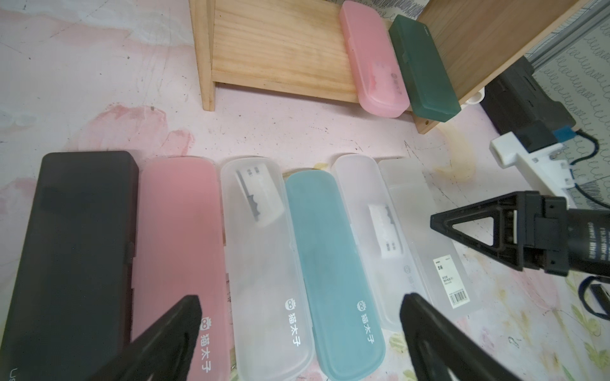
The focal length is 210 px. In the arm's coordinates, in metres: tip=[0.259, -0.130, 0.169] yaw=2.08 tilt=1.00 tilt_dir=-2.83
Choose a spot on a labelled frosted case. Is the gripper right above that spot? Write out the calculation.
Labelled frosted case: pixel (272, 319)
Going straight down, the gripper lands at: (261, 308)
Error right in the picture ≈ 0.011 m
Error up in the picture ≈ -0.009 m
Picture right, in the arm's axes = (cos(yaw), sin(yaw)) = (cos(2.08), sin(2.08)) = (-0.487, 0.873)
Picture up, in the arm's axes = (-sin(yaw), cos(yaw)) = (-0.873, -0.487)
Move = error right × picture right + error up × picture up = 0.011 × (-0.487, 0.873) + (-0.009) × (-0.873, -0.487) = (0.002, 0.014) m
New position = tip + move = (0.259, -0.130) + (0.002, 0.014) = (0.261, -0.116) m
Distance to move = √(0.002² + 0.014²) = 0.014 m
Lined up (within 0.02 m)? 0.014 < 0.02, so yes
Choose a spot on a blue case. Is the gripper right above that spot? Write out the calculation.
Blue case: pixel (348, 336)
Going straight down, the gripper lands at: (261, 308)
Error right in the picture ≈ 0.093 m
Error up in the picture ≈ -0.026 m
Picture right, in the arm's axes = (cos(yaw), sin(yaw)) = (cos(2.08), sin(2.08)) = (-0.487, 0.873)
Picture up, in the arm's axes = (-sin(yaw), cos(yaw)) = (-0.873, -0.487)
Move = error right × picture right + error up × picture up = 0.093 × (-0.487, 0.873) + (-0.026) × (-0.873, -0.487) = (-0.023, 0.094) m
New position = tip + move = (0.259, -0.130) + (-0.023, 0.094) = (0.236, -0.036) m
Distance to move = √((-0.023)² + 0.094²) = 0.097 m
Lined up (within 0.02 m)? 0.097 ≥ 0.02, so no
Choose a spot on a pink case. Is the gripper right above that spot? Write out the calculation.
Pink case: pixel (376, 70)
Going straight down, the gripper lands at: (261, 308)
Error right in the picture ≈ 0.130 m
Error up in the picture ≈ 0.280 m
Picture right, in the arm's axes = (cos(yaw), sin(yaw)) = (cos(2.08), sin(2.08)) = (-0.487, 0.873)
Picture up, in the arm's axes = (-sin(yaw), cos(yaw)) = (-0.873, -0.487)
Move = error right × picture right + error up × picture up = 0.130 × (-0.487, 0.873) + 0.280 × (-0.873, -0.487) = (-0.308, -0.023) m
New position = tip + move = (0.259, -0.130) + (-0.308, -0.023) = (-0.049, -0.153) m
Distance to move = √((-0.308)² + (-0.023)²) = 0.309 m
Lined up (within 0.02 m)? 0.309 ≥ 0.02, so no
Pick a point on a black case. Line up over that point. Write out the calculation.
Black case: pixel (68, 320)
Going straight down, the gripper lands at: (261, 308)
Error right in the picture ≈ -0.149 m
Error up in the picture ≈ -0.008 m
Picture right, in the arm's axes = (cos(yaw), sin(yaw)) = (cos(2.08), sin(2.08)) = (-0.487, 0.873)
Picture up, in the arm's axes = (-sin(yaw), cos(yaw)) = (-0.873, -0.487)
Move = error right × picture right + error up × picture up = -0.149 × (-0.487, 0.873) + (-0.008) × (-0.873, -0.487) = (0.080, -0.126) m
New position = tip + move = (0.259, -0.130) + (0.080, -0.126) = (0.339, -0.256) m
Distance to move = √(0.080² + (-0.126)²) = 0.149 m
Lined up to begin with (within 0.02 m)? 0.149 ≥ 0.02, so no
